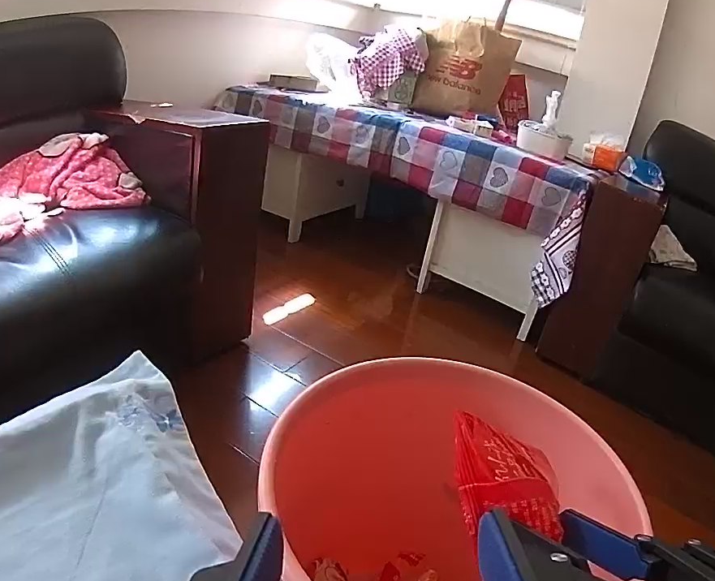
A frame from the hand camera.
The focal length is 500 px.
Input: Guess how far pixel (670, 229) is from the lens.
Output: 134.2 centimeters.
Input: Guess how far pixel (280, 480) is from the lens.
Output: 24.2 centimeters.
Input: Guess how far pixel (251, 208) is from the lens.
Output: 102.6 centimeters.
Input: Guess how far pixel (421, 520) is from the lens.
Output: 37.7 centimeters.
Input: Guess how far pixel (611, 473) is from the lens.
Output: 26.8 centimeters.
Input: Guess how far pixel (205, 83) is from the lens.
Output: 162.2 centimeters.
